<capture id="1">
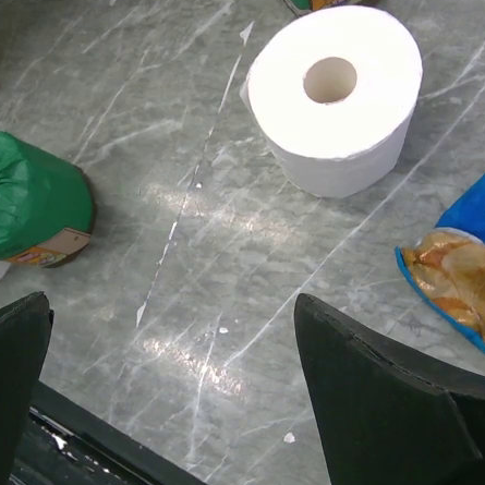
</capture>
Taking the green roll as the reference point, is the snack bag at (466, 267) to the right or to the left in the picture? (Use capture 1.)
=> right
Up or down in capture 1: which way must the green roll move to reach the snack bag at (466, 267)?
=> down
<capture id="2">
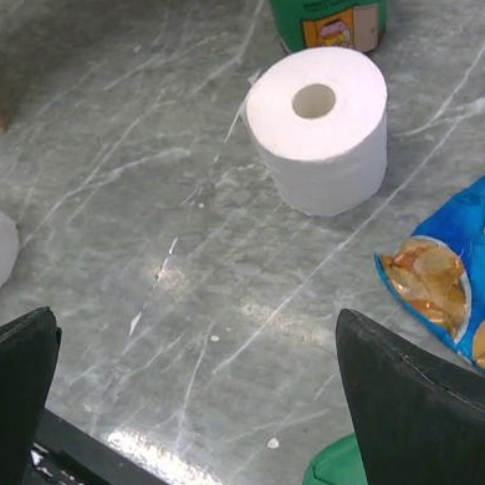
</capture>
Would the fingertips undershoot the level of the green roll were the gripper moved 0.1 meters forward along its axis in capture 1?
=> Yes
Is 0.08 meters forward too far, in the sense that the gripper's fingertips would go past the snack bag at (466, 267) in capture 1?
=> No
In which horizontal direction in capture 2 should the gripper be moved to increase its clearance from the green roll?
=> left
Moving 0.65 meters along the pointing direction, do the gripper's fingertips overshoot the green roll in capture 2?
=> Yes
